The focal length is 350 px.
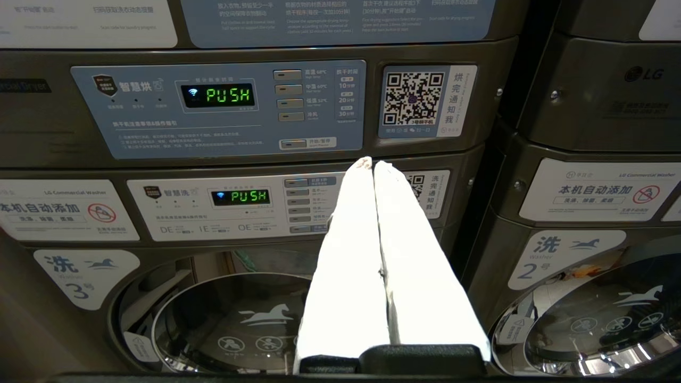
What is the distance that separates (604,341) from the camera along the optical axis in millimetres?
776

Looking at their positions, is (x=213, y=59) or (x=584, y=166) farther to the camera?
(x=584, y=166)

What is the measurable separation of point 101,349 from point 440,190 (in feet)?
2.35

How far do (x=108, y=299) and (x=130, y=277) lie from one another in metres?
0.08

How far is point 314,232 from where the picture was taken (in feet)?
1.61

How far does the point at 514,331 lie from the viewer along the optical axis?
70.9 cm

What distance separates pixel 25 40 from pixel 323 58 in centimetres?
26.9

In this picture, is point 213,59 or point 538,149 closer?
point 213,59

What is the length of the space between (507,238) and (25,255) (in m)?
0.73

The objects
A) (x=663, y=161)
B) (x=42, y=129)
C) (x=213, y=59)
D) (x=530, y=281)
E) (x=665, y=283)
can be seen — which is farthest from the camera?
(x=665, y=283)

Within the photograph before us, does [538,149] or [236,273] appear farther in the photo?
[236,273]

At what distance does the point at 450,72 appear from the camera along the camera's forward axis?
0.37 m

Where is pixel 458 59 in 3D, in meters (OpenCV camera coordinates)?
(0.122, -0.140, 0.360)

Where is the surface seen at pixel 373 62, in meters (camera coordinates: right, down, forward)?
(0.033, -0.133, 0.349)

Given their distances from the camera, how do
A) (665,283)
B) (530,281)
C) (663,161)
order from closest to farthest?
(663,161) < (530,281) < (665,283)

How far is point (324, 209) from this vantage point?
465 mm

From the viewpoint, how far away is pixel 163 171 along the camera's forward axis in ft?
1.34

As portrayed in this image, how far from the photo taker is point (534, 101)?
43.3cm

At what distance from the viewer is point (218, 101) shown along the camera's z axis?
0.36 meters

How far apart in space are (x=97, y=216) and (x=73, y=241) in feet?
0.25

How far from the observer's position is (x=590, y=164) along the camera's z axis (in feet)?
1.48

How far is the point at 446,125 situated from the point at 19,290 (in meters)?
0.69

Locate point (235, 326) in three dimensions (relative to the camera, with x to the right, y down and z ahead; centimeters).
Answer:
(-20.0, 24.9, 66.2)
